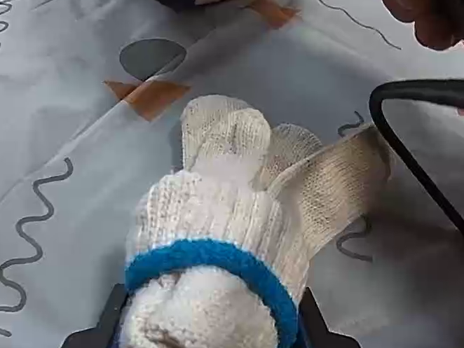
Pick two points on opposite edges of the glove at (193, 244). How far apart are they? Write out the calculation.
True size ≈ 4.6 cm
Endpoints: (135, 217), (300, 296)
Size in the image = √((300 - 135)² + (296 - 217)²) = 183 px
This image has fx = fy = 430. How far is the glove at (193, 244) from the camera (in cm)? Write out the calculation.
Distance from the camera = focal length · true size / size in the image = 430 · 4.6 / 183 = 10.8 cm
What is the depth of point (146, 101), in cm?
17.3
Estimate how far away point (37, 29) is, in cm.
19.6
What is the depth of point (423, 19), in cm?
12.0
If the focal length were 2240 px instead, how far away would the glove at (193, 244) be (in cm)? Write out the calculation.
Distance from the camera = focal length · true size / size in the image = 2240 · 4.6 / 183 = 56.3 cm
